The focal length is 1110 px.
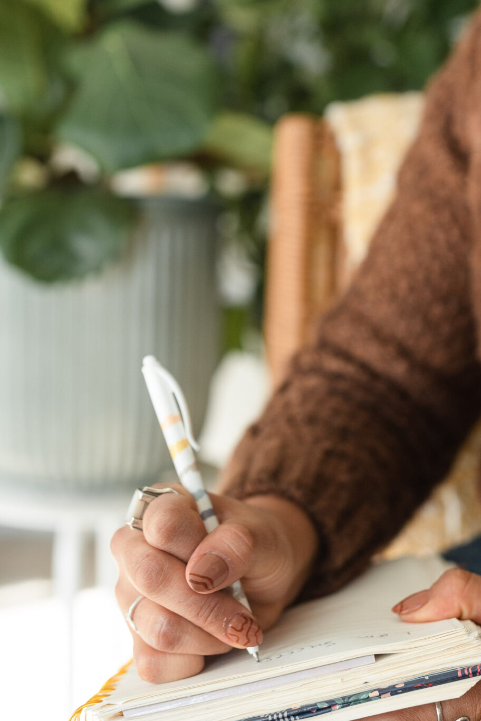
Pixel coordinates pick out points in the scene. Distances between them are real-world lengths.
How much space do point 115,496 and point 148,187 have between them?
2.36 feet

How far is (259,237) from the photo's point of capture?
4.99 ft

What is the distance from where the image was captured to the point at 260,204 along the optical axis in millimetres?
1479

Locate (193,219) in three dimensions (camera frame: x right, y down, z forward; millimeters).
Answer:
(-52, -155, 1208)

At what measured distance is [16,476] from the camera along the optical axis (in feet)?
4.06

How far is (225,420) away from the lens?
2.25m

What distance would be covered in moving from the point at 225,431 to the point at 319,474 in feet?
5.16

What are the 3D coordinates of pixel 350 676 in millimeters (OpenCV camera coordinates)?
(48, 139, 508)

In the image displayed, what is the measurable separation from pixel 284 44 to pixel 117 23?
1.83 feet

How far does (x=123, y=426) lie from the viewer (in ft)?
3.96

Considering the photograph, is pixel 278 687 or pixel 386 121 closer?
pixel 278 687

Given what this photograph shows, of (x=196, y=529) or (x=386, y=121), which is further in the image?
(x=386, y=121)

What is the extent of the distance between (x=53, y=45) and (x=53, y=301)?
0.29 metres

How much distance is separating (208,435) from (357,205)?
4.36 ft

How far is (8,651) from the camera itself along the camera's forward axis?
1734 mm

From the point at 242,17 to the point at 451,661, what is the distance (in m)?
1.03

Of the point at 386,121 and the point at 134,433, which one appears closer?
the point at 386,121

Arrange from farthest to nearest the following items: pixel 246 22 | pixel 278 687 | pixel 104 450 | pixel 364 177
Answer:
pixel 246 22 > pixel 104 450 > pixel 364 177 > pixel 278 687

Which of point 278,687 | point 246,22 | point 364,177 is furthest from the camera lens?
point 246,22

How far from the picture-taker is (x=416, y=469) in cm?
79

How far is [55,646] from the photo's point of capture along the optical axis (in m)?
1.76

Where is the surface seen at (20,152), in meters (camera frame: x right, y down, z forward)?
(-0.24, -0.23, 1.18)

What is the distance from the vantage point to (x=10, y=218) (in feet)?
3.64
